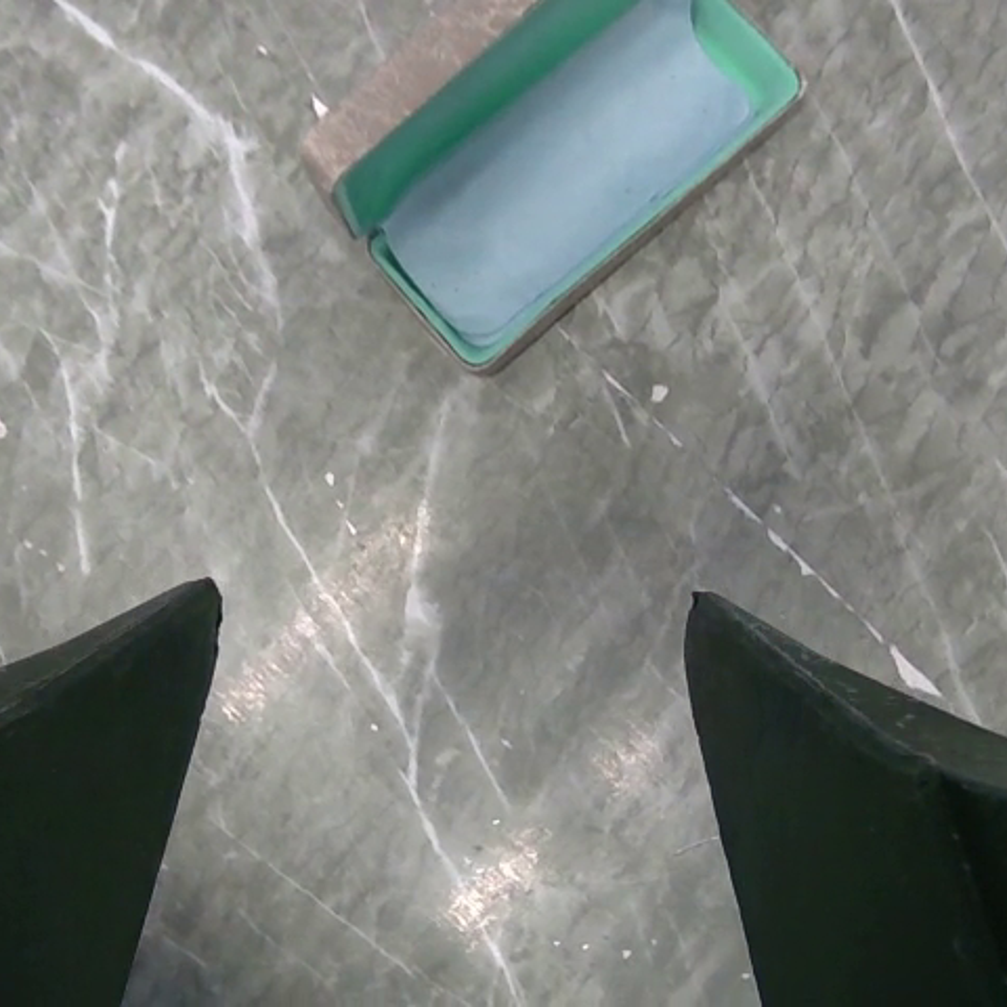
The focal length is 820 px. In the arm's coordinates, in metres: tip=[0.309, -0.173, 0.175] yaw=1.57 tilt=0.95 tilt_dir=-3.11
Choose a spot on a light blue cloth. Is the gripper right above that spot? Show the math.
Light blue cloth: at (632, 120)
Spot straight below the gripper: (492, 586)
Offset right in the image ≈ 0.051 m
Offset up in the image ≈ 0.172 m
Image right, in the arm's axes = (cos(yaw), sin(yaw)) = (cos(1.57), sin(1.57)) = (0.001, 1.000)
Image up, in the arm's axes = (-sin(yaw), cos(yaw)) = (-1.000, 0.001)
Move = offset right × image right + offset up × image up = 0.051 × (0.001, 1.000) + 0.172 × (-1.000, 0.001) = (-0.172, 0.051) m
New position = tip + move = (0.309, -0.173) + (-0.172, 0.051) = (0.137, -0.122) m
Length of the move = √((-0.172)² + 0.051²) = 0.179 m
Lined up (within 0.02 m)? 0.179 ≥ 0.02, so no
